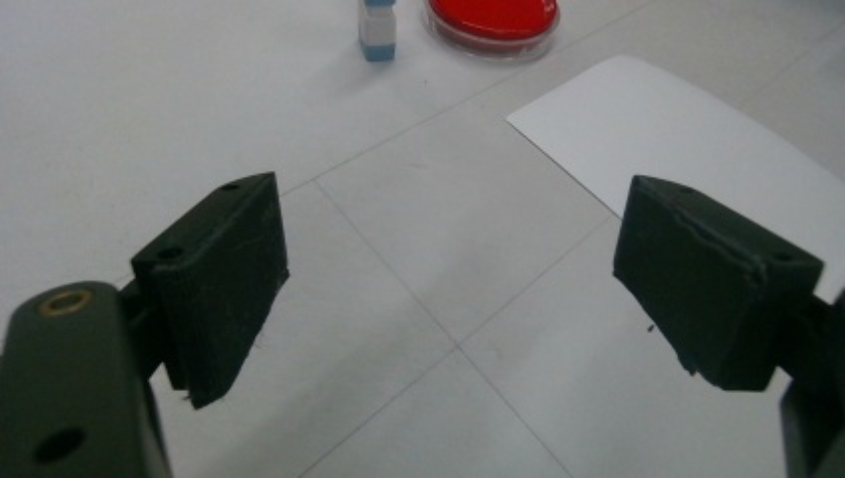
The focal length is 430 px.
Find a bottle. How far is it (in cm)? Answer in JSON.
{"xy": [375, 30], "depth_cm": 21.5}
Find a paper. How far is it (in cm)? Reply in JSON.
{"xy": [680, 130], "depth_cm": 22.0}
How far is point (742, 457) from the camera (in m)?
0.142
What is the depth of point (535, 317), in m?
0.161
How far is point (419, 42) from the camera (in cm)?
24.0
